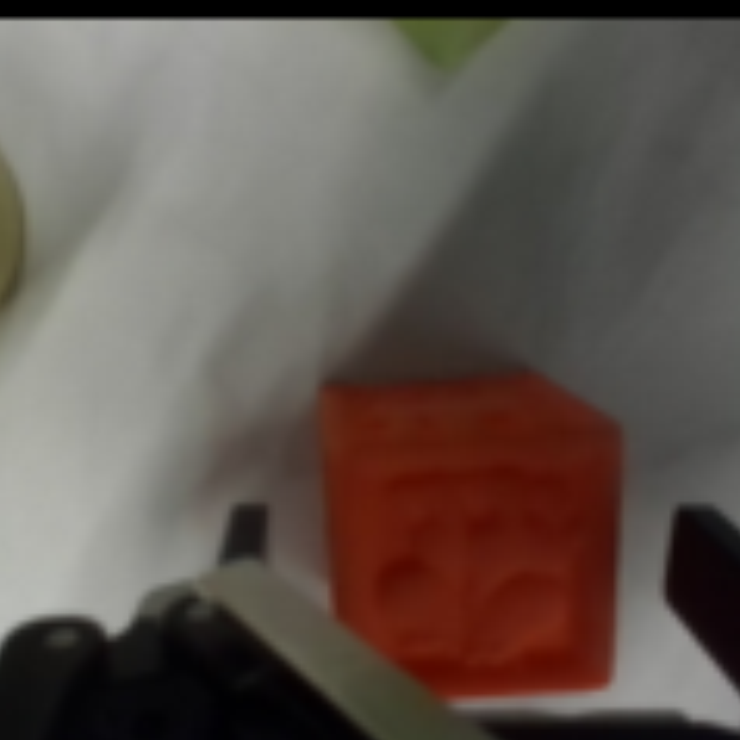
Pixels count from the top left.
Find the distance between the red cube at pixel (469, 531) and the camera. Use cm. 14.7
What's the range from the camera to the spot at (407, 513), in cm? 14.5
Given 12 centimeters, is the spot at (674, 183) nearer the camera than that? no
